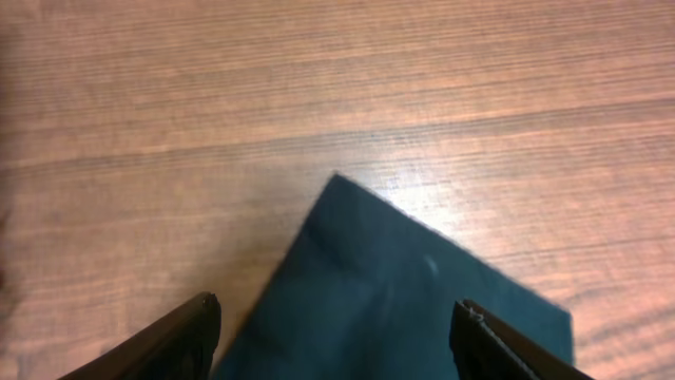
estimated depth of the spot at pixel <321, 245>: 16.4 centimetres
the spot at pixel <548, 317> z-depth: 16.1 centimetres
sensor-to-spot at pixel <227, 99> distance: 18.0 centimetres
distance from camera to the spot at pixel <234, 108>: 17.9 centimetres
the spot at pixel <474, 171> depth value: 17.5 centimetres
